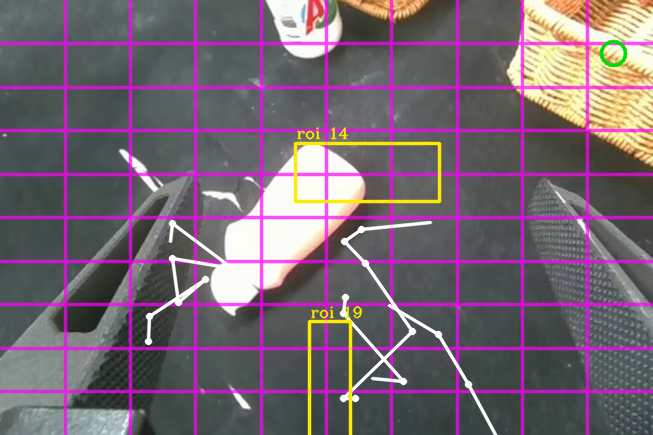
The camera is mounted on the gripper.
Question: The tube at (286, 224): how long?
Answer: Approx. 116 millimeters.

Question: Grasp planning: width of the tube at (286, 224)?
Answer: Approx. 46 millimeters.

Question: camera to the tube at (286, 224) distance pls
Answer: Approx. 277 millimeters.

